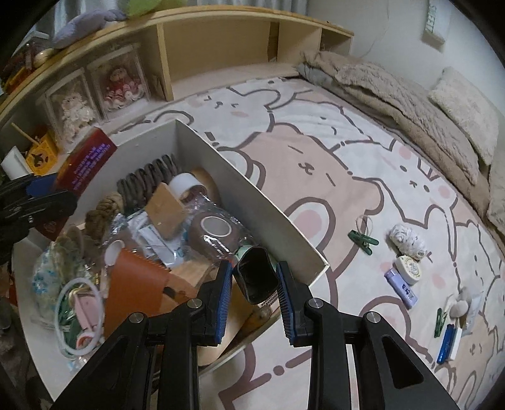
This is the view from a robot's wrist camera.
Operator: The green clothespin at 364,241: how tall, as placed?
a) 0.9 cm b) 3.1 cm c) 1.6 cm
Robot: b
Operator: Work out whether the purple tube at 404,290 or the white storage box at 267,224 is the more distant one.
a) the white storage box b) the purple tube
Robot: b
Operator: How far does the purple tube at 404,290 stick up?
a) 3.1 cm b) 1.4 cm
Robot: a
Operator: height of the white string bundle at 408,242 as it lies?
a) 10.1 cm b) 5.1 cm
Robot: b
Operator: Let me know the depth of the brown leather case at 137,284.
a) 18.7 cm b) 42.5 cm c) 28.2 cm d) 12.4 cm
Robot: d
